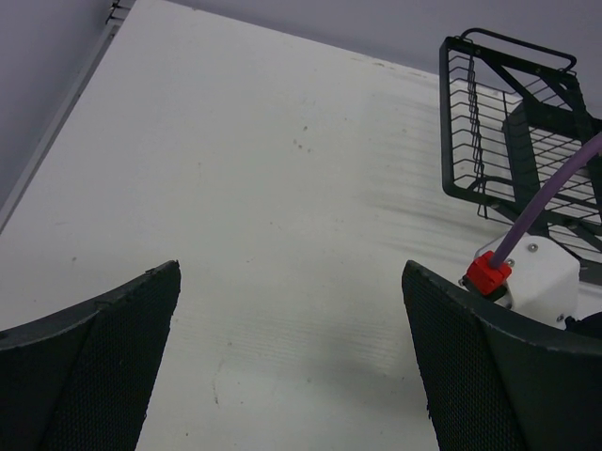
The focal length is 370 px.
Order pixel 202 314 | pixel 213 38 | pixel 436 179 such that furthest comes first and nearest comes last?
pixel 213 38, pixel 436 179, pixel 202 314

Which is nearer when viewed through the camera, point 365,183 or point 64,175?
point 64,175

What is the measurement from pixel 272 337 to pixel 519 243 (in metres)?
0.266

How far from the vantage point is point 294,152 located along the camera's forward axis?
1.719 feet

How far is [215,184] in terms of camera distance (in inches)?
18.68

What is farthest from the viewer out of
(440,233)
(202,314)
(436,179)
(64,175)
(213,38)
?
(213,38)

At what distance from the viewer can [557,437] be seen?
61mm

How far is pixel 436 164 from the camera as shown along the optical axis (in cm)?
57.0

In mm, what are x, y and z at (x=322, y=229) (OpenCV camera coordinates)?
(20, 2, 476)

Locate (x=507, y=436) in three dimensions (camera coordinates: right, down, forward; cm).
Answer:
(4.1, 4.3, 7.4)

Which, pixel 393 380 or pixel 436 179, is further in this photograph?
pixel 436 179

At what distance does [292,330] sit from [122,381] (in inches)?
12.55

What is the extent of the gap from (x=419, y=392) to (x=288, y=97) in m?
0.448

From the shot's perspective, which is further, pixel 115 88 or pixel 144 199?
pixel 115 88

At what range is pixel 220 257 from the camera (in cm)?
43.2

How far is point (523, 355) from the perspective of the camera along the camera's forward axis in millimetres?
69

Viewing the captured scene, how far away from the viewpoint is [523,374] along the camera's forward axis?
6.9cm

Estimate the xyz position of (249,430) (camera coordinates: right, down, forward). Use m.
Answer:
(-0.056, 0.199, 0.358)

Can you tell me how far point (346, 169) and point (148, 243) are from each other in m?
0.283

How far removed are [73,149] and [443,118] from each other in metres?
0.463

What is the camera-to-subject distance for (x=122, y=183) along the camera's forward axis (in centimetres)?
45.0

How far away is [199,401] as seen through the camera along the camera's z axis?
14.19 inches

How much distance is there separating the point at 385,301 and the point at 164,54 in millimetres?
491
